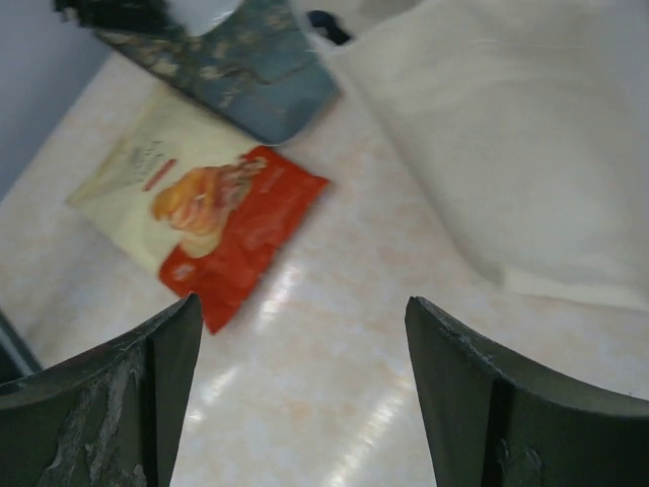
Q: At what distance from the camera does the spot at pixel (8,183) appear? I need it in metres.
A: Somewhere near 0.682 metres.
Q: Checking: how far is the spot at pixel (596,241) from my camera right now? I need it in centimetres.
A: Looks like 27.7 centimetres.
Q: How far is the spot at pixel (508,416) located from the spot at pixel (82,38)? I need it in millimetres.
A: Roughly 779 millimetres.
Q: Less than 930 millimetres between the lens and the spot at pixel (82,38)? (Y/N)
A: Y
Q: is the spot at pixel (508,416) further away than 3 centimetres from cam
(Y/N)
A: Y
